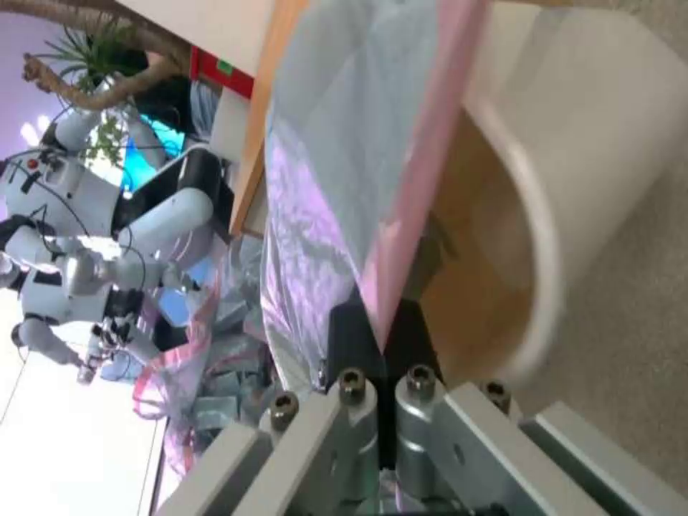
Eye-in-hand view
range the surface at (663, 388) to the surface at (34, 159) (mm): 1881
the surface at (589, 362) distance to camera (mm): 470
camera distance difference the surface at (34, 159) vs the surface at (627, 435) (mm): 930
distance from the surface at (152, 393) to the surface at (589, 362) (mm): 1010
lens-to-surface at (143, 225) distance (mm): 1468
the surface at (663, 388) depth from viewpoint (mm): 397
the surface at (152, 393) depth (from camera) (mm): 962
the surface at (64, 220) depth (mm): 1401
